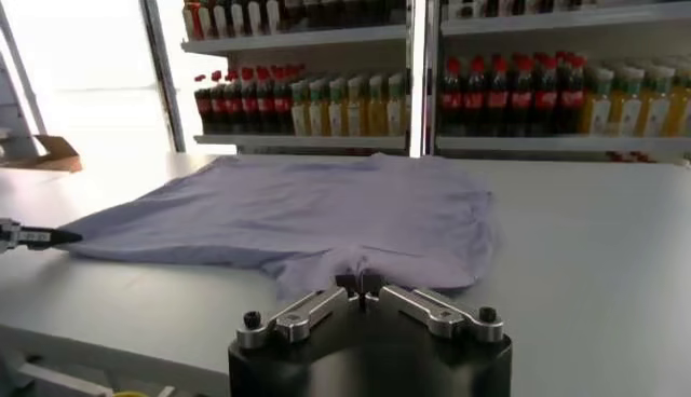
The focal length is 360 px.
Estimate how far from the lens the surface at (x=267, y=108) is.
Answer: 137 cm or so.
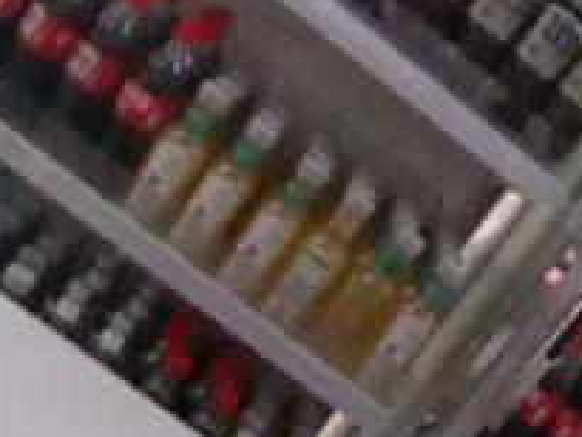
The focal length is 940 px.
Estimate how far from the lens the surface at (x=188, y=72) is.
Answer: 115 cm or so.
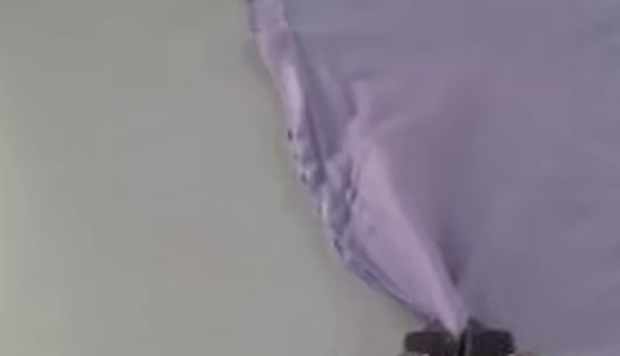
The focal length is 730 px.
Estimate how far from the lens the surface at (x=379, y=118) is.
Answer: 35 cm or so.
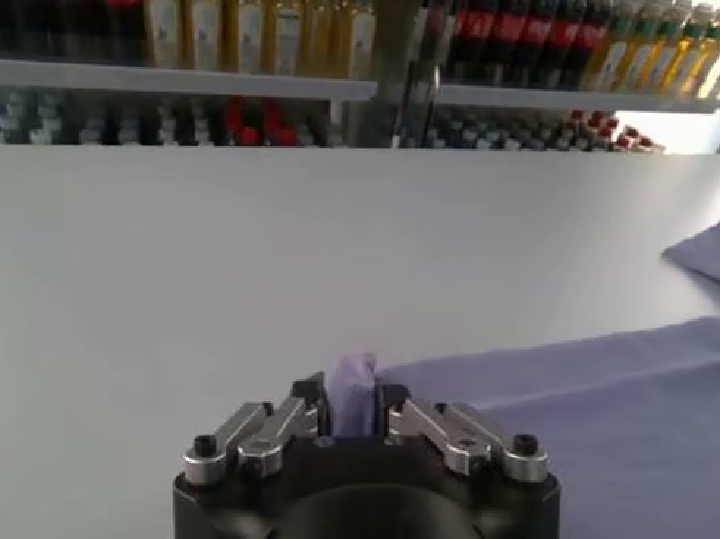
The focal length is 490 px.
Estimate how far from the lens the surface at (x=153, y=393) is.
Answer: 21 cm or so.
